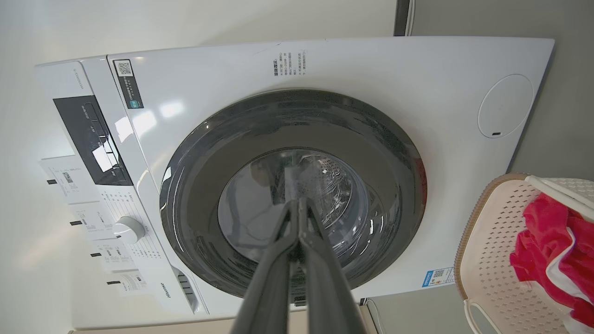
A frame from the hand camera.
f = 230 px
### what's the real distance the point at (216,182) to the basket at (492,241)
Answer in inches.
Around 21.6 inches.

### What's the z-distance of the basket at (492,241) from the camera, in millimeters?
Around 444 millimeters.

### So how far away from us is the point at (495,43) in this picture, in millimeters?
Around 371 millimeters.

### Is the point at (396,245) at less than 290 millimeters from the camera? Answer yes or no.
No.

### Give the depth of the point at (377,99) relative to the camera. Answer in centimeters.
Around 39.4 centimeters.

